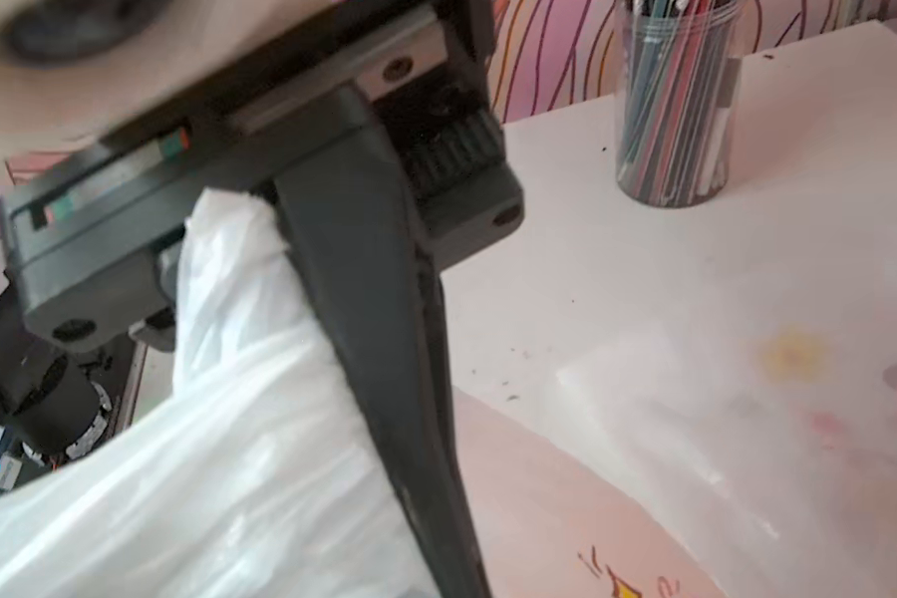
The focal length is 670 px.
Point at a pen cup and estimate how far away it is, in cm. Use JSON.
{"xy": [678, 67], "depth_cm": 46.0}
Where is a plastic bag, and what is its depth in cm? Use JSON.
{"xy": [219, 548], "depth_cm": 10.6}
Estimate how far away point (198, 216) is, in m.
0.124
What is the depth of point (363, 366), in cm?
11.5
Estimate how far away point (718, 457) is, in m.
0.390
